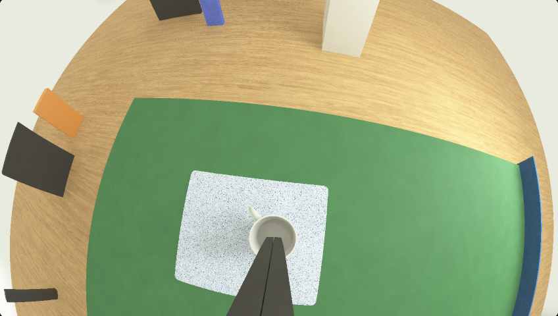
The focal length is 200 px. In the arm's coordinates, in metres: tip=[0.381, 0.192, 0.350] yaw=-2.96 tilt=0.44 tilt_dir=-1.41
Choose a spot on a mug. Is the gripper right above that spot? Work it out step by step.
Mug: at (272, 230)
Going straight down, the gripper lands at: (279, 232)
Error right in the image: about -0.019 m
Error up in the image: about 0.004 m
Image right, in the arm's axes = (cos(yaw), sin(yaw)) = (cos(-2.96), sin(-2.96)) = (-0.984, -0.181)
Image up, in the arm's axes = (-sin(yaw), cos(yaw)) = (0.181, -0.984)
Move = error right * image right + error up * image up = -0.019 * (-0.984, -0.181) + 0.004 * (0.181, -0.984) = (0.019, 0.000) m
Goal = tip + move = (0.381, 0.192) + (0.019, 0.000) = (0.400, 0.192) m
Length of the move = sqrt(0.019^2 + 0.000^2) = 0.019 m
Lined up (within 0.02 m)? 0.019 < 0.02, so yes
